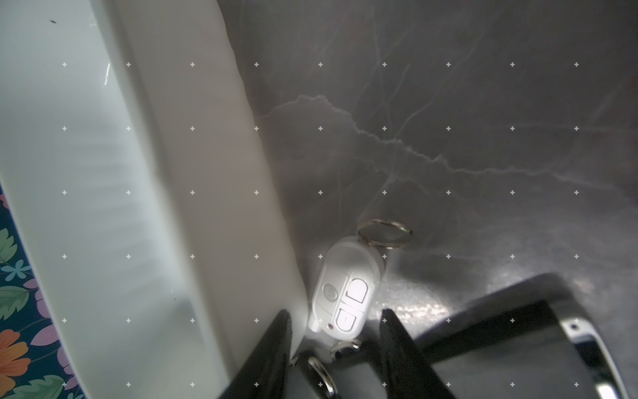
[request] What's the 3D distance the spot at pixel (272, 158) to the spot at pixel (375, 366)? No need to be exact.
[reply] About 5 inches.
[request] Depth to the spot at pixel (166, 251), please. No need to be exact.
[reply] About 8 inches.
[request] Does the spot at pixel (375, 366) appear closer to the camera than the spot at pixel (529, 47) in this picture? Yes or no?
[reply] No.
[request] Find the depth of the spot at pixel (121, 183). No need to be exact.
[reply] About 7 inches.
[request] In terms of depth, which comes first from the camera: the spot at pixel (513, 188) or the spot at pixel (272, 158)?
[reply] The spot at pixel (513, 188).
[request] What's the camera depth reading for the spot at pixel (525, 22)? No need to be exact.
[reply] About 3 inches.
